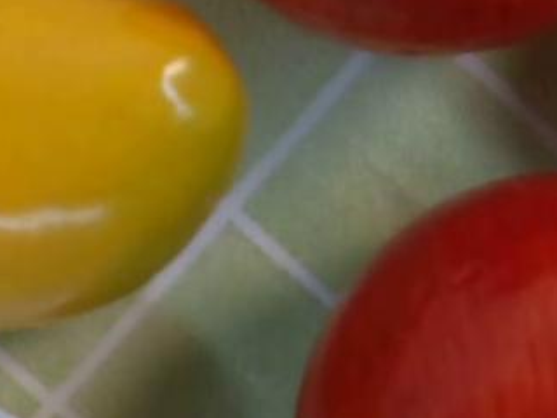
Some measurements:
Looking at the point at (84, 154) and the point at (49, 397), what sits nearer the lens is the point at (84, 154).
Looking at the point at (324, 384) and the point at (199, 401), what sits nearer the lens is the point at (324, 384).
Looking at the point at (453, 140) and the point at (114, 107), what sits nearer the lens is the point at (114, 107).
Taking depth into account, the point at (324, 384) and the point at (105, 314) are 7 cm apart.
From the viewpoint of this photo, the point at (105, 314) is 18 cm away.
